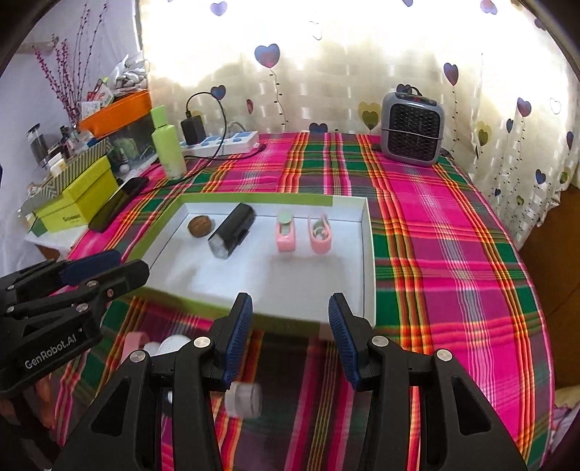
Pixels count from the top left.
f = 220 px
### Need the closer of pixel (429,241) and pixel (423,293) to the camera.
Pixel (423,293)

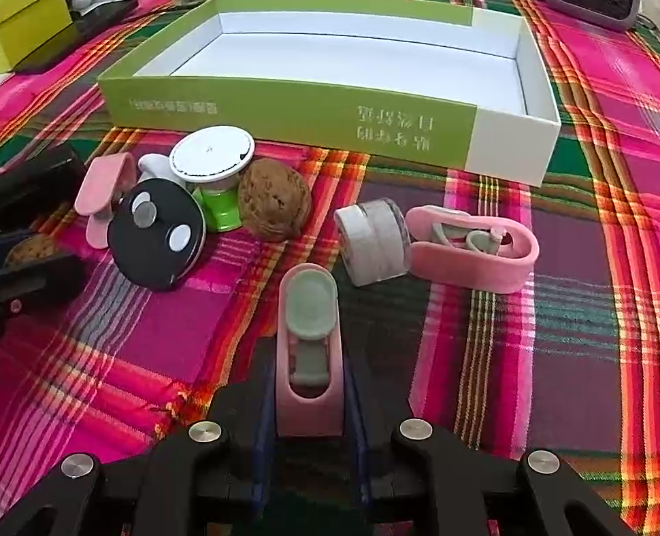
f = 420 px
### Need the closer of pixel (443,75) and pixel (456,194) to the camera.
Pixel (456,194)

